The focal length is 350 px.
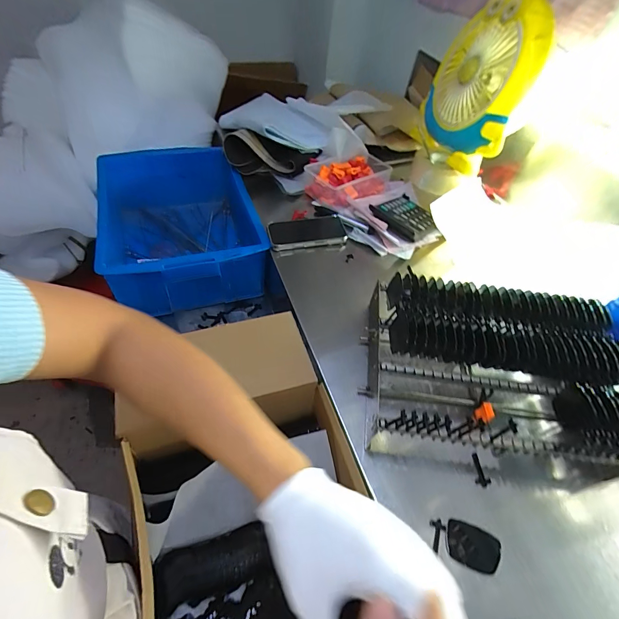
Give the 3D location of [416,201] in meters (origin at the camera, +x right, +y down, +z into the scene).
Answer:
(0.243, -0.246, 0.807)

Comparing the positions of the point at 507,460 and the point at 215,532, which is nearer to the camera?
the point at 215,532

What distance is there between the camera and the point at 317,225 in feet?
2.29

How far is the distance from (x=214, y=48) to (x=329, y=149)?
1.263 feet

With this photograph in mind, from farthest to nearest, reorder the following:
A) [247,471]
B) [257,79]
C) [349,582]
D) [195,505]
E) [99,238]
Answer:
[257,79], [99,238], [195,505], [247,471], [349,582]

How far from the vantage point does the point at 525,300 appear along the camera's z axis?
500 millimetres

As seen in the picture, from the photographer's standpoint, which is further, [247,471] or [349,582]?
[247,471]

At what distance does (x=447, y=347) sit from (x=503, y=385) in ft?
0.33

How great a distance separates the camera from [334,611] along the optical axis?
0.700ft

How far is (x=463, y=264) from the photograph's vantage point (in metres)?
0.83

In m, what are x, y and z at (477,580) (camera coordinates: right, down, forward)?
(0.175, 0.283, 0.358)

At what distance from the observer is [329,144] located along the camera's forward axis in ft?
2.70

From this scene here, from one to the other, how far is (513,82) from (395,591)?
76.2 cm

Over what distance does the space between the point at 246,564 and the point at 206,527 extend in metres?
0.07

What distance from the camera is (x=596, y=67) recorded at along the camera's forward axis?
0.71m

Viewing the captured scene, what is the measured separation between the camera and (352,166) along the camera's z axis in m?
0.79

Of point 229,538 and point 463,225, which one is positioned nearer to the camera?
point 229,538

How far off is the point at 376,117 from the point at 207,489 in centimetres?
87.1

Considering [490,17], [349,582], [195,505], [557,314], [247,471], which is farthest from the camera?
[490,17]

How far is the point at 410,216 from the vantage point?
2.415 ft

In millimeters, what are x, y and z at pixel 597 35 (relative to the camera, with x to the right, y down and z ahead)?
(535, -510, 670)

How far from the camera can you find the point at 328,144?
0.82 meters

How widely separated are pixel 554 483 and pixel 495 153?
0.57 meters
